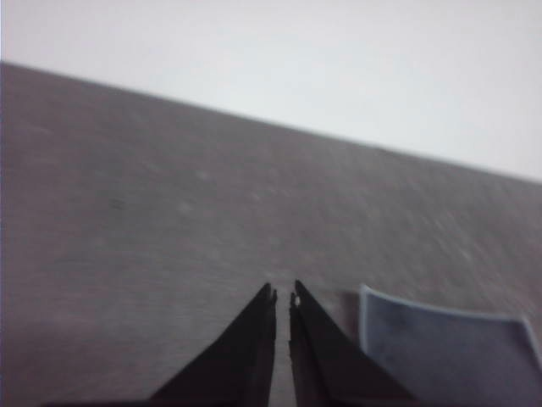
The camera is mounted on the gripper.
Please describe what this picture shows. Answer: The picture shows a dark gripper above a brownish-grey surface, with a blue-grey item that resembles folded cloth at the lower right and a plain white area in the background.
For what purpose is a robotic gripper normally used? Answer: It is normally used to grasp and move objects.
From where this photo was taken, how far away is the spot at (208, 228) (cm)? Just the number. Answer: 47.8
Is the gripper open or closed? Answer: Nearly closed, with a narrow gap
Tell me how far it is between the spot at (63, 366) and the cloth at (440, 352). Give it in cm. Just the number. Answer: 38.4
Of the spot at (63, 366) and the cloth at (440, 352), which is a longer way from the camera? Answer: cloth at (440, 352)
